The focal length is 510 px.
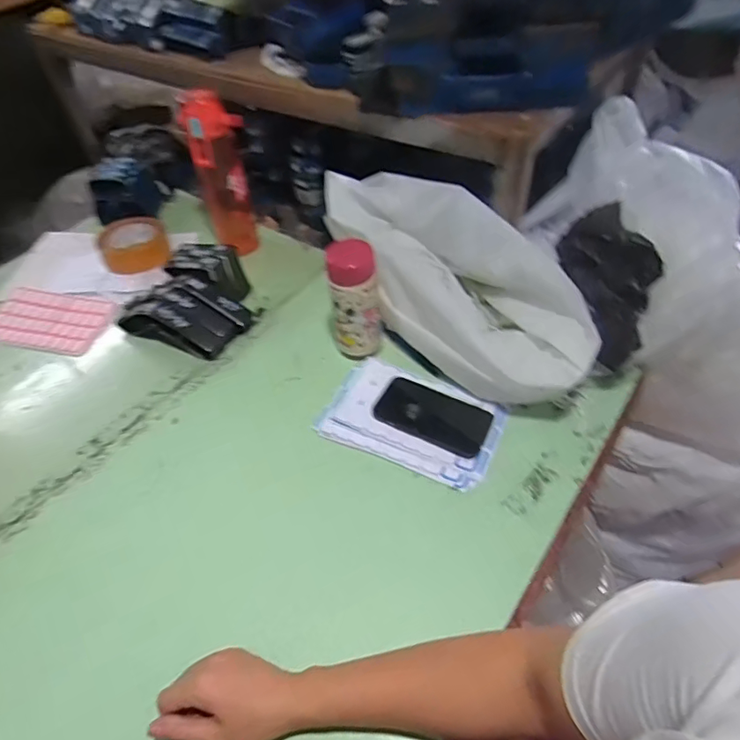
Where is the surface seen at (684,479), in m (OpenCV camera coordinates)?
(0.488, 0.170, 0.794)

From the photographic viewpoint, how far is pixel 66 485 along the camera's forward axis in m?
0.651

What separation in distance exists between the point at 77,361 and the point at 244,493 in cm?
38.7

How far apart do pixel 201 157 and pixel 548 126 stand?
50.7 cm

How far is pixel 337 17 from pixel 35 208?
1203 millimetres

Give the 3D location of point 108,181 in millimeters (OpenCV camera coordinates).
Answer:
(-482, -347, 944)

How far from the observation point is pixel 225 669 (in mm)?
458

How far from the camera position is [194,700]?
0.435m

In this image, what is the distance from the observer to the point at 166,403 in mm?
721

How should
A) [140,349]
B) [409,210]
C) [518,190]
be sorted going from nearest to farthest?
[518,190]
[409,210]
[140,349]

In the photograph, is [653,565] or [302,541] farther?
[653,565]

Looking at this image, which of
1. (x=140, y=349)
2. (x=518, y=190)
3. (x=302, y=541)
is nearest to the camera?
(x=302, y=541)

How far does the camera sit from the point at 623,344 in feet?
2.056

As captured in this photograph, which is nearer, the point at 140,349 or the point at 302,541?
the point at 302,541

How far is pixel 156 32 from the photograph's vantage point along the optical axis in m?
0.876

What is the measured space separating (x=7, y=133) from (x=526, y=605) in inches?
64.87

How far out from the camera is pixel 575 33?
572 mm

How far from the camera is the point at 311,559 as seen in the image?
1.863ft

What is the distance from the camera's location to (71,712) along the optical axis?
1.506 feet

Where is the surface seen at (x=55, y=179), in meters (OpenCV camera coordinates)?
(-0.900, -0.546, 1.466)

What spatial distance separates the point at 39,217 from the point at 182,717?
1.456 metres

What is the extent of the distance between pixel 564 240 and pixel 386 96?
0.970 feet

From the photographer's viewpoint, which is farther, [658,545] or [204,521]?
[658,545]
